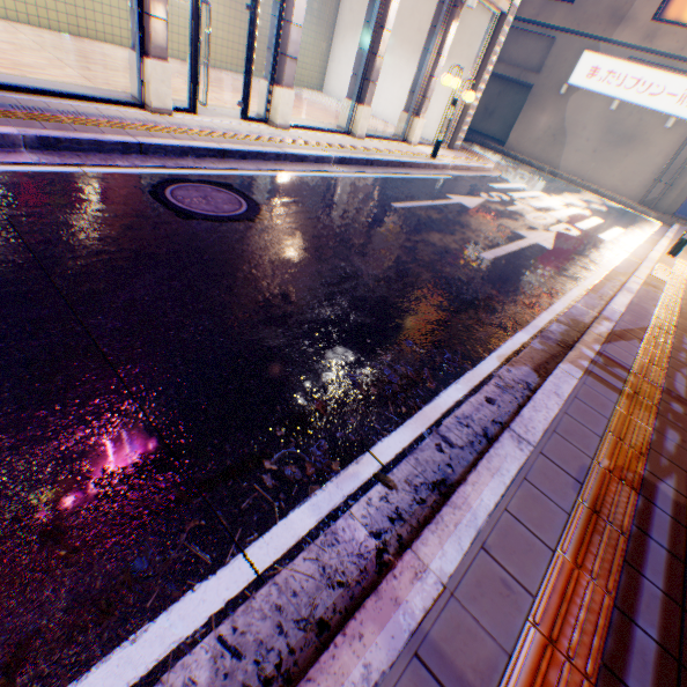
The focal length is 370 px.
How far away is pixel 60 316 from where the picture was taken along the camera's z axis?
2.80 m

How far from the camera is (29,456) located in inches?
78.3

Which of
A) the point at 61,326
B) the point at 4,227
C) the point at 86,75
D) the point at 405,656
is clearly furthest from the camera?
the point at 86,75

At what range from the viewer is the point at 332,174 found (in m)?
7.93

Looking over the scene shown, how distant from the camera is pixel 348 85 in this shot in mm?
16805

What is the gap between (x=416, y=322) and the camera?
4.11 metres

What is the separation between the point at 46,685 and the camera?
4.57 ft

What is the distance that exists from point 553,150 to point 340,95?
41.1 ft

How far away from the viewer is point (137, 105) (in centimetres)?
686

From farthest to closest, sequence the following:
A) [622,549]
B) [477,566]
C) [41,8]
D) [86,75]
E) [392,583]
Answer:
[41,8] > [86,75] > [622,549] > [477,566] > [392,583]

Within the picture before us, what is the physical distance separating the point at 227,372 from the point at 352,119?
10.3 meters

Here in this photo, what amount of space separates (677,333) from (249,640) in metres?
6.86

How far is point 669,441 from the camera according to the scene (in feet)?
10.7

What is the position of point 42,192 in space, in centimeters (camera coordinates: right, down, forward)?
(-327, -164, 409)

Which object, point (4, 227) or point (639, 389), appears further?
point (639, 389)

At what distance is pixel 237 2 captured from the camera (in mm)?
13206

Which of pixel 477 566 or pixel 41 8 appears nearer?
pixel 477 566

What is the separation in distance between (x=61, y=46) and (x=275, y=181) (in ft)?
26.1

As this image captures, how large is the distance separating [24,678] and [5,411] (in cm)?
135

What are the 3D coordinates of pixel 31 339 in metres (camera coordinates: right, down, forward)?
(-2.12, -0.03, 2.57)

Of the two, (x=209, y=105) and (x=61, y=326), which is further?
(x=209, y=105)

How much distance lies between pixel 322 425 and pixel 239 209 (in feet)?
12.2

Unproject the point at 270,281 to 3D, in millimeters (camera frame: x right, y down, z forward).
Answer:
(-777, -657, 3944)
